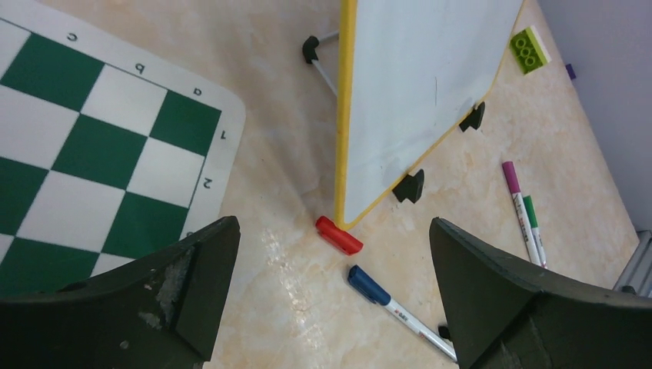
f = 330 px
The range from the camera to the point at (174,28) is 24cm.
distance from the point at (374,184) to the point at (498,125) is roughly 29cm
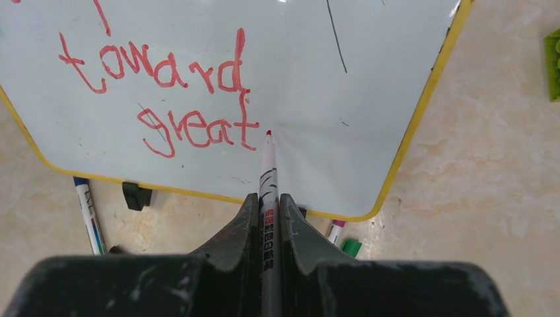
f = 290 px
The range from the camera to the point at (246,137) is 21cm.
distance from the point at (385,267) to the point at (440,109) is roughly 28cm
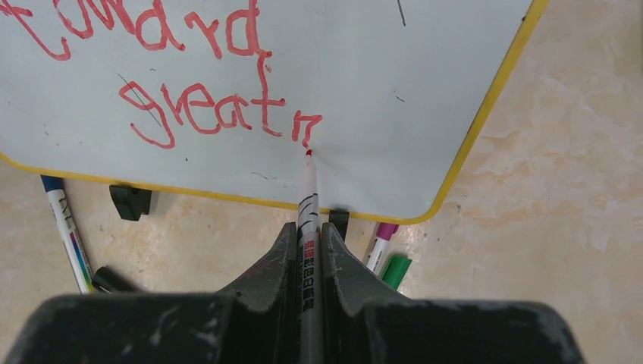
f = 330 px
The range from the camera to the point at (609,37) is 25cm.
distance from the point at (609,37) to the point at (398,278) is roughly 24cm
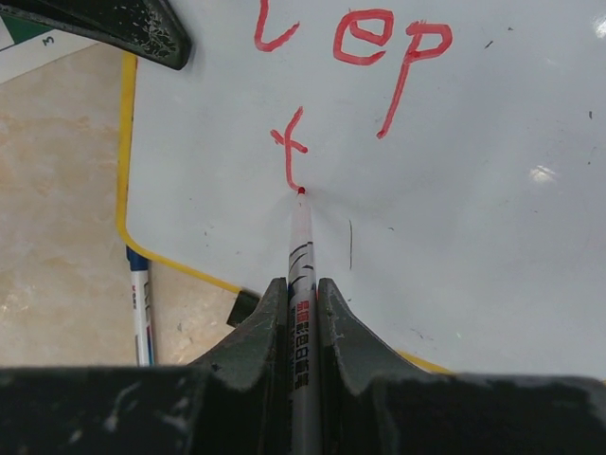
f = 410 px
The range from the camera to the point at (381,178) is 18cm.
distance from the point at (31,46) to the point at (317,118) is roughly 22cm
